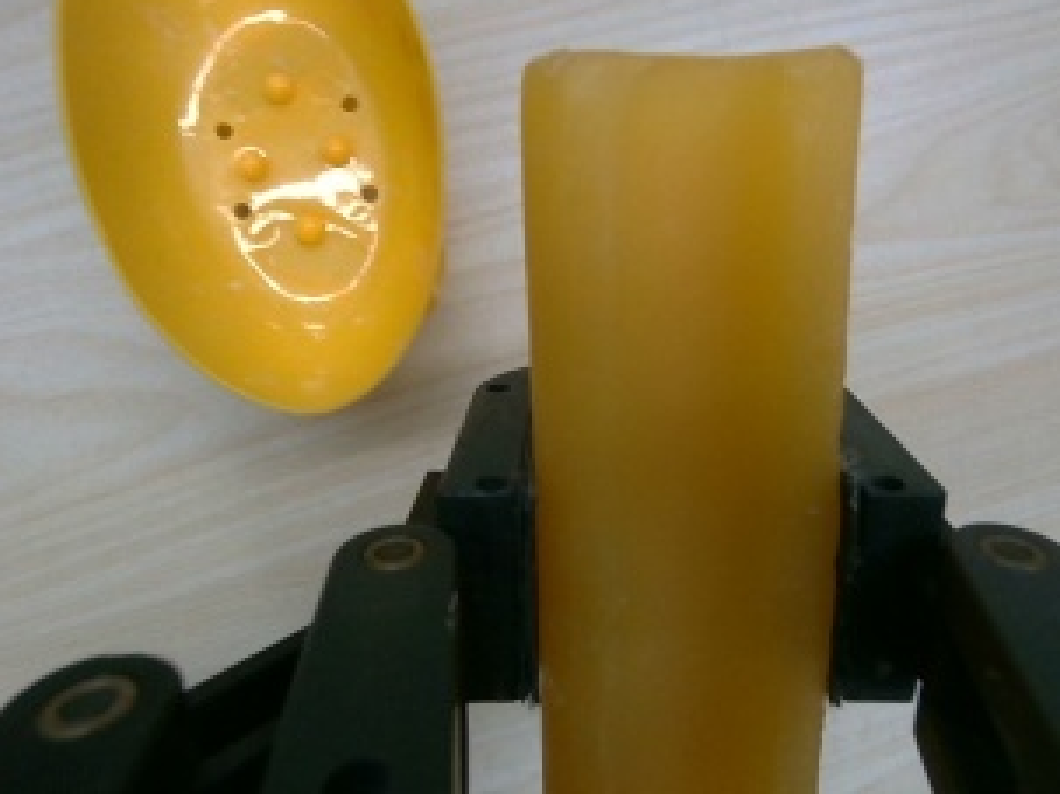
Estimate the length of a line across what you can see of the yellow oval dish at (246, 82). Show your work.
Real size ~ 7.6 cm
Opposite edges: (82, 183), (439, 183)
Size in the image = 439 - 82 = 357 px
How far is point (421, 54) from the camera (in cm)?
17.7
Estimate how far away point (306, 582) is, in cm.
21.6
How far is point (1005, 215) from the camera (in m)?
0.252
